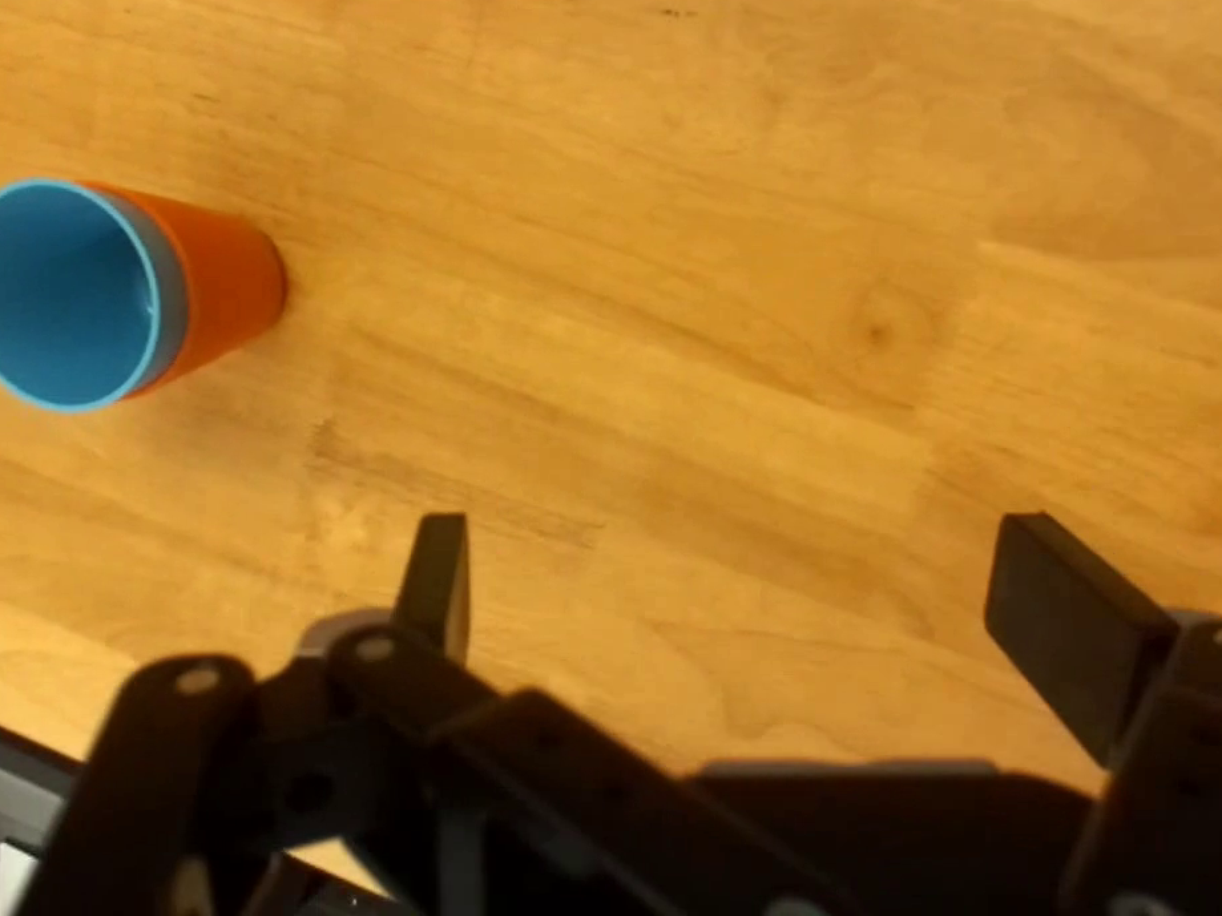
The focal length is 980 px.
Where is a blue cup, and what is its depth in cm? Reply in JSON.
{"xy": [72, 286], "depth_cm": 38.8}
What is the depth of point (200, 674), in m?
0.104
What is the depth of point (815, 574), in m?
0.390
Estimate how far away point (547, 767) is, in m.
0.086
